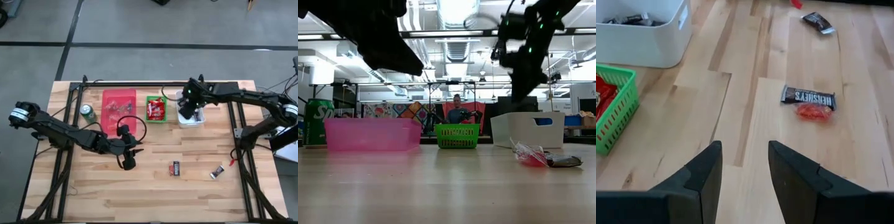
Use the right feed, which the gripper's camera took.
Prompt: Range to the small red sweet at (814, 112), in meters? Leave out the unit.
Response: 0.284

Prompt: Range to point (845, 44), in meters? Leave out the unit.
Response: 0.394

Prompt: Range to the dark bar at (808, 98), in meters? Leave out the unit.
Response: 0.298

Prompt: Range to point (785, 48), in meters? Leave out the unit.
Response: 0.379

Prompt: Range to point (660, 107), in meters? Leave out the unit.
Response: 0.285

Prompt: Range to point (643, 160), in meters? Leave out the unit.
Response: 0.237

